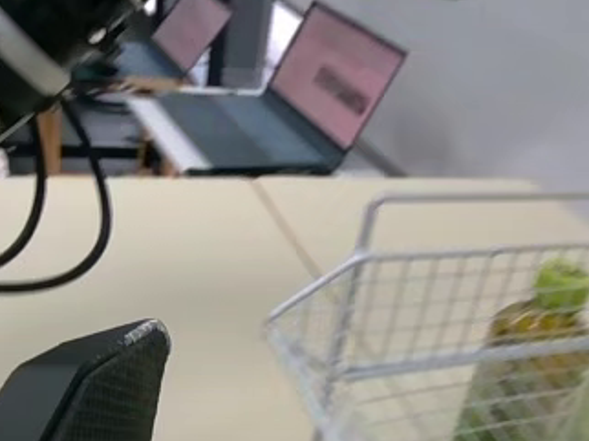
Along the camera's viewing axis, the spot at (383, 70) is 110 cm out.
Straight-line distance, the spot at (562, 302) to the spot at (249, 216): 39 cm.
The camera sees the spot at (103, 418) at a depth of 8 cm.
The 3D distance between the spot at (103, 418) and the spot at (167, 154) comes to 101 cm.
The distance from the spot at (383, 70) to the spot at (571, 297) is 78 cm.
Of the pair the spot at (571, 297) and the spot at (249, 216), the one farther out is the spot at (249, 216).
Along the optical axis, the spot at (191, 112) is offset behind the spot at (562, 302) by 82 cm.
